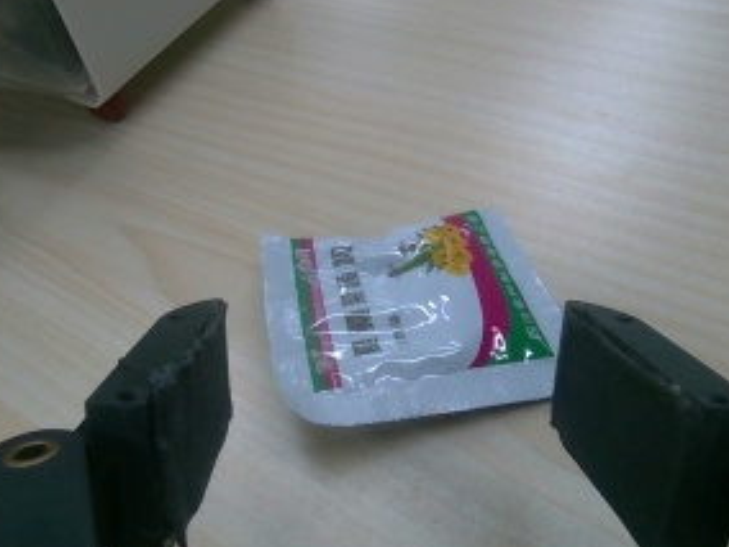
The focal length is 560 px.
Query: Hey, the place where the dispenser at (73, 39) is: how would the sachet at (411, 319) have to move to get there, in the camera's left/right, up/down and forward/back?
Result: left 4.5 in, then up 3.8 in, then forward 1.7 in
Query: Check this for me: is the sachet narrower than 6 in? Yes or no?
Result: yes
